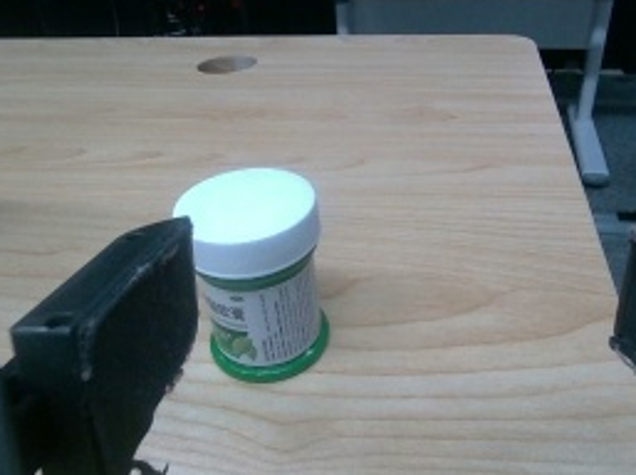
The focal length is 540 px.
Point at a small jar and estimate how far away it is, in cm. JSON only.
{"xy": [251, 206], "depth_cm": 15.2}
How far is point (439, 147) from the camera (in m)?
0.300
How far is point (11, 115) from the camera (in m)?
0.373
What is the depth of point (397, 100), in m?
0.358
